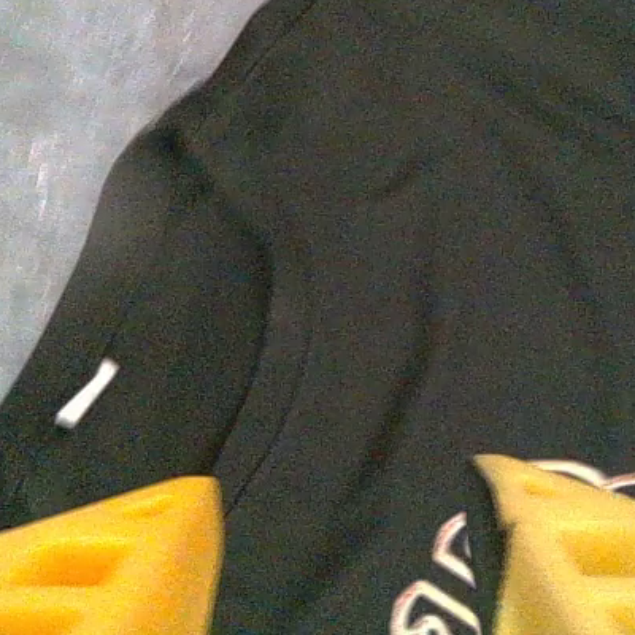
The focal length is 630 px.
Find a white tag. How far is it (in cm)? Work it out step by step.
Position in the image: (80, 404)
Edge pixels: (60, 426), (115, 363)
Apparent span = √((115 - 60)² + (426 - 363)²) = 84 px
Actual span ≈ 2.6 cm
Distance = focal length × actual span / apparent span = 630 × 2.6 / 84 = 19.5 cm
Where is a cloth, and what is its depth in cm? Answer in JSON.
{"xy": [472, 208], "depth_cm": 23.1}
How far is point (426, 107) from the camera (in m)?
0.228
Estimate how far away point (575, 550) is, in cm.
7.0
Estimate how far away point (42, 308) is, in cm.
19.8
